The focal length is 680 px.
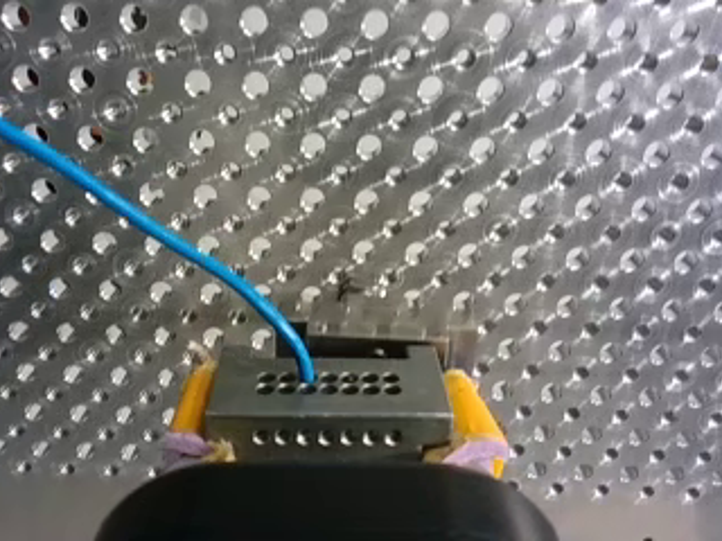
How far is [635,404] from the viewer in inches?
11.38

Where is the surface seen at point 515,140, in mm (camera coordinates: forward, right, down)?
(244, 54, -45)

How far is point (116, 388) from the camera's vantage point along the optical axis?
286 millimetres

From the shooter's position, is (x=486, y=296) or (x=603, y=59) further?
(x=486, y=296)

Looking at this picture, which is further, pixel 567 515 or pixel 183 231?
pixel 567 515

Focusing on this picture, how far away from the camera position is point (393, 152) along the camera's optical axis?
0.806ft

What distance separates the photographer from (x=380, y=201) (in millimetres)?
253

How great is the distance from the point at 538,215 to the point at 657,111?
0.169 feet

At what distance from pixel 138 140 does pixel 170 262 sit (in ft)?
0.158

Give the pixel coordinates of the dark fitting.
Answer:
(371, 330)

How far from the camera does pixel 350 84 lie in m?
0.236

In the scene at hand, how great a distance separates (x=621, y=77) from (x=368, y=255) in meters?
0.106

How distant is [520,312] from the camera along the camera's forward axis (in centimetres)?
27.2

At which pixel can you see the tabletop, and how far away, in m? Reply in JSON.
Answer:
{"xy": [574, 170], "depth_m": 0.249}

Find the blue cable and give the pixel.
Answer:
[98, 192]

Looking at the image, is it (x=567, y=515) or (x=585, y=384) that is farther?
(x=567, y=515)

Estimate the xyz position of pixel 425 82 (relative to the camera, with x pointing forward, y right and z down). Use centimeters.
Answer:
(23.6, 2.2, -6.4)

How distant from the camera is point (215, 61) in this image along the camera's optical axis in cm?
23.3

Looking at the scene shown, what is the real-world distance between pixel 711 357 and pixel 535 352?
7.0 cm

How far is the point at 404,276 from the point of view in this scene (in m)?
0.266
